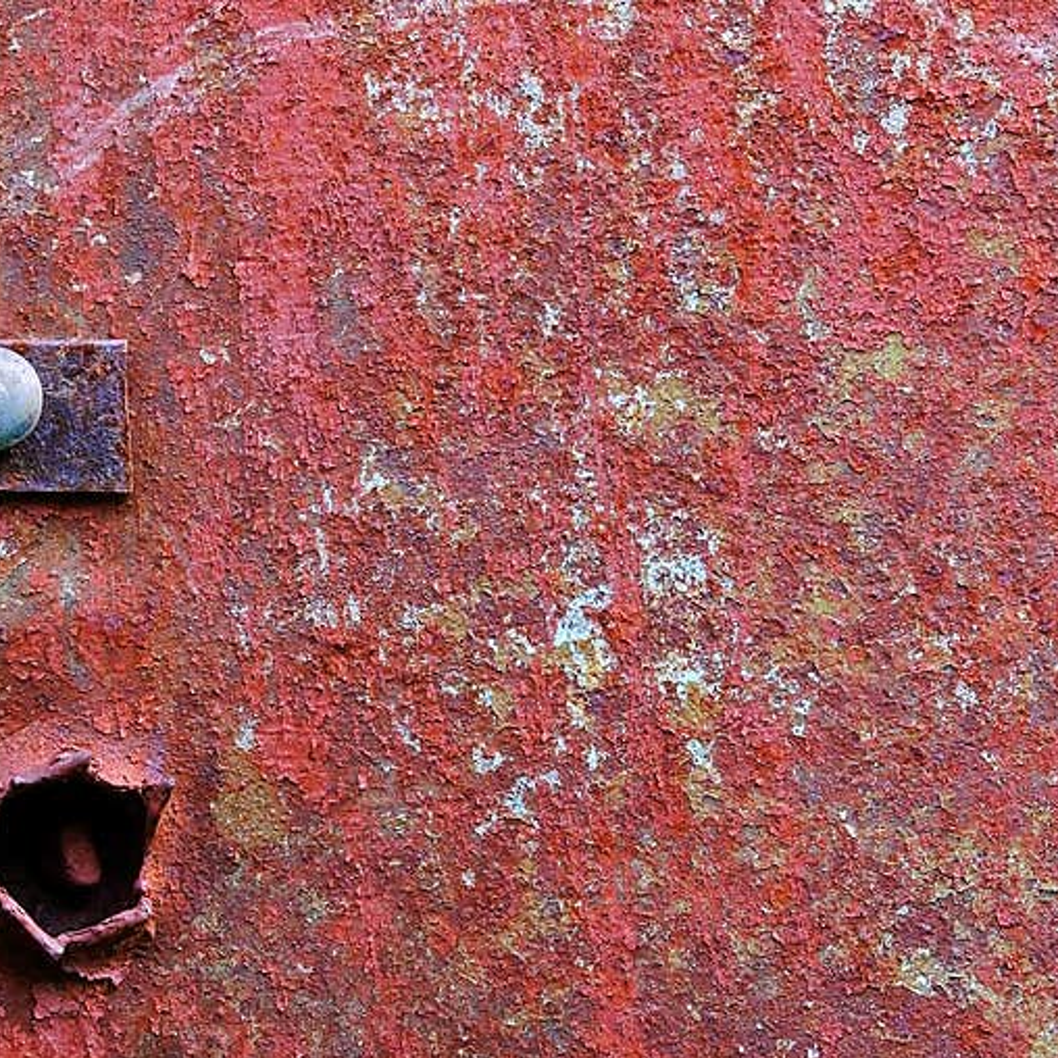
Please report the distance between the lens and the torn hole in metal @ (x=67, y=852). about 0.430 meters
